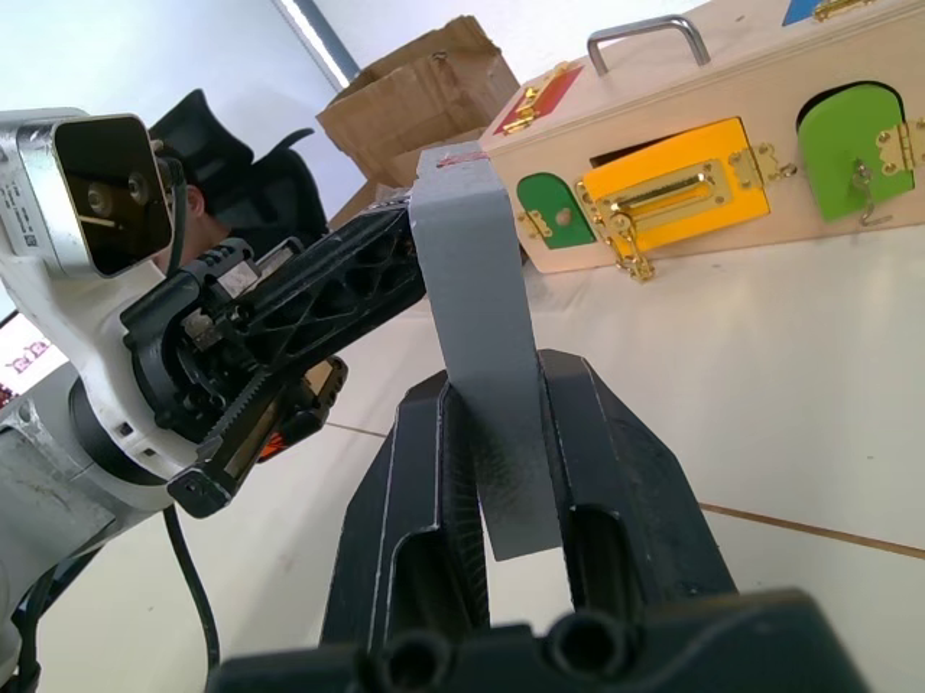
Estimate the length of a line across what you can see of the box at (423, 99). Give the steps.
Actual size ≈ 20.5 cm
Endpoints: (348, 155), (495, 46)
Size in the image = √((495 − 348)² + (155 − 46)²) = 183 px
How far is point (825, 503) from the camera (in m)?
0.244
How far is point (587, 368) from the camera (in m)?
0.090
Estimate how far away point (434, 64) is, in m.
0.570
